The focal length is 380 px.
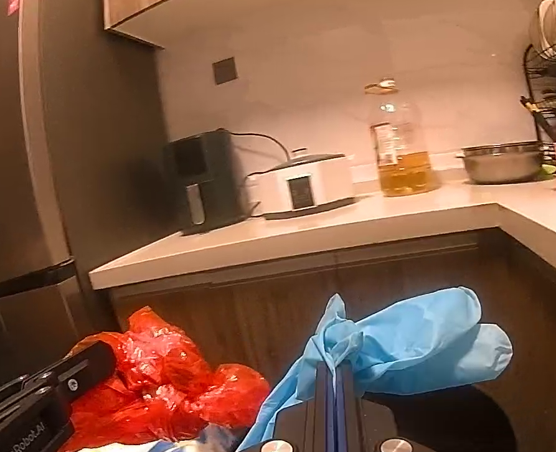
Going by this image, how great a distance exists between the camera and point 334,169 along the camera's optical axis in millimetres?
1024

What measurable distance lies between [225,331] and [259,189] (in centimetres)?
41.4

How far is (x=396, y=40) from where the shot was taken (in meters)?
1.162

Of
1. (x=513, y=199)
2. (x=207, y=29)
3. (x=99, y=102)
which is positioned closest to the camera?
(x=513, y=199)

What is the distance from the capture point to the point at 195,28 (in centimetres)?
126.8

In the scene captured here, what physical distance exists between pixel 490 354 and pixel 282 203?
91.5 cm

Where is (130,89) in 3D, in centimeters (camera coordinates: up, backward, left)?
(47.9, -121.1, 51.8)

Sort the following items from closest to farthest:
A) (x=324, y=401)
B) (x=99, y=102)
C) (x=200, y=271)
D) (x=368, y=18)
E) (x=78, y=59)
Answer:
(x=324, y=401), (x=200, y=271), (x=78, y=59), (x=99, y=102), (x=368, y=18)

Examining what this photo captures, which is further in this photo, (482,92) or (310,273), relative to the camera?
(482,92)

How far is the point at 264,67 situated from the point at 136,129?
488 millimetres

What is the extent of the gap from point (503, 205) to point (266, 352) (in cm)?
59.7

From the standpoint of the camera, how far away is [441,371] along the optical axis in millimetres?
118

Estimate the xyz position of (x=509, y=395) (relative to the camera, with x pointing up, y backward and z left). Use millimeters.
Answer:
(-374, -695, -521)

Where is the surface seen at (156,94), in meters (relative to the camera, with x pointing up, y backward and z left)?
(0.510, -1.374, 0.473)

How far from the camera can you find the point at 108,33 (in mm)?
1090

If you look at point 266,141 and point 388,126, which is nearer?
point 388,126

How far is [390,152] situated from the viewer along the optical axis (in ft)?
3.319

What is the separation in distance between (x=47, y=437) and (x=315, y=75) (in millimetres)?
1316

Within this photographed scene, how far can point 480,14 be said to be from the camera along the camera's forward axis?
1059 millimetres

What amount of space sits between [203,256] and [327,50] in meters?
0.844

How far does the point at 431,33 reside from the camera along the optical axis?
112.5cm

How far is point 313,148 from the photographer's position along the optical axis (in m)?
1.291

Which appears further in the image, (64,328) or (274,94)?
(274,94)
